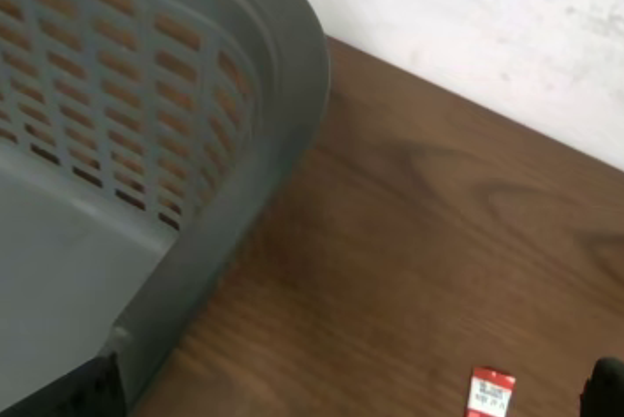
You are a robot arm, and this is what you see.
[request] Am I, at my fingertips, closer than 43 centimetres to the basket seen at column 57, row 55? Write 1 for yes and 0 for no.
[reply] 1
